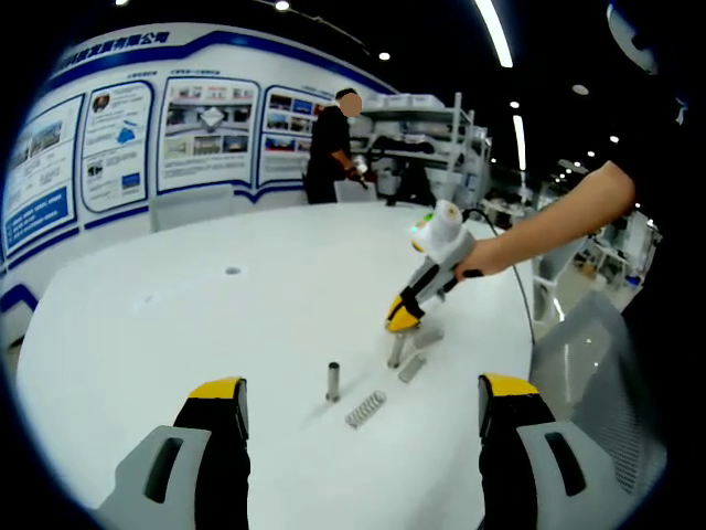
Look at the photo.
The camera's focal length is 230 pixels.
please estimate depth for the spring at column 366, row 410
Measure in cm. 23 cm
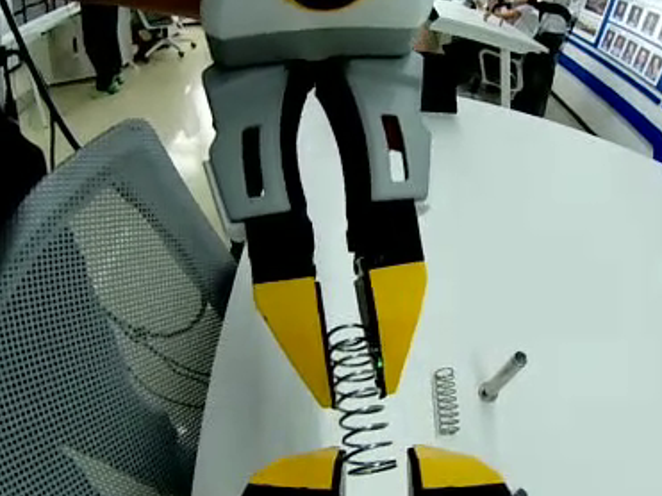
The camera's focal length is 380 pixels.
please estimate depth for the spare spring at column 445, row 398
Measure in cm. 26 cm
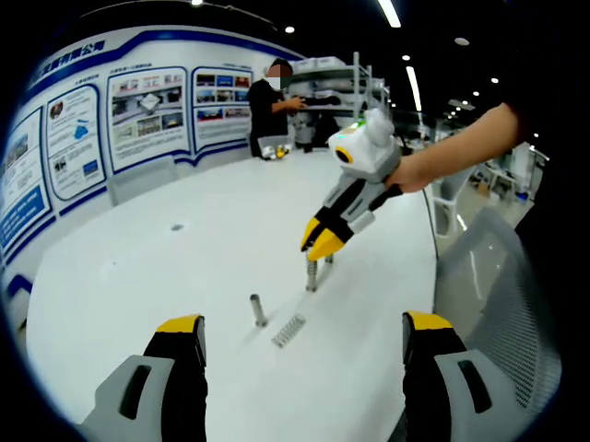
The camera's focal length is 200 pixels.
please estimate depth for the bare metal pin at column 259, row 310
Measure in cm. 22 cm
